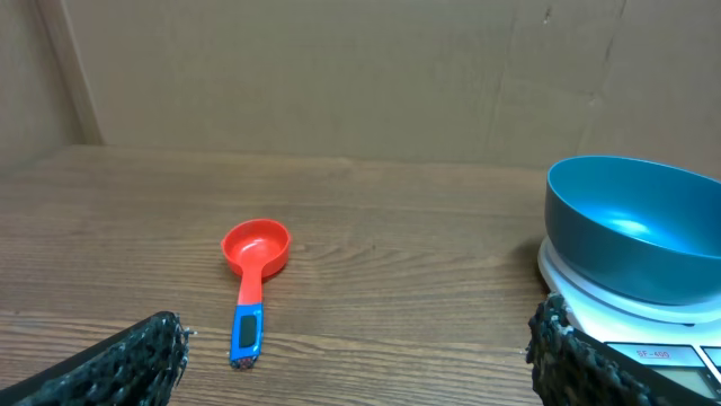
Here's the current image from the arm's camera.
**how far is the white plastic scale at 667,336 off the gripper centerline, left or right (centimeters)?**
right: 23.5 centimeters

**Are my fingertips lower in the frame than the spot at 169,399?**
no

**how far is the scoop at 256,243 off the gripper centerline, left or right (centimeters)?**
left: 11.0 centimeters

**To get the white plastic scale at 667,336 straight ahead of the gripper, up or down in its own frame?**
down

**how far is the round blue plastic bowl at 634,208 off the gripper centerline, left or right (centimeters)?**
right: 28.3 centimeters

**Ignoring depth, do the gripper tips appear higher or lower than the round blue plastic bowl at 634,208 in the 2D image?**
lower

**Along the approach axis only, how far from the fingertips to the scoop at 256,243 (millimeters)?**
254 millimeters

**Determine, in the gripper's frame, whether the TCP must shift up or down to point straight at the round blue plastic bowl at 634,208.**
down

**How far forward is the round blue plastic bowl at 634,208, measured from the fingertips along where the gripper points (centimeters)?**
26.5 centimeters

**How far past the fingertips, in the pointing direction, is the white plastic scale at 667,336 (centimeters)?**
13.5 centimeters

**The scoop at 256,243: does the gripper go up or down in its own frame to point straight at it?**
down

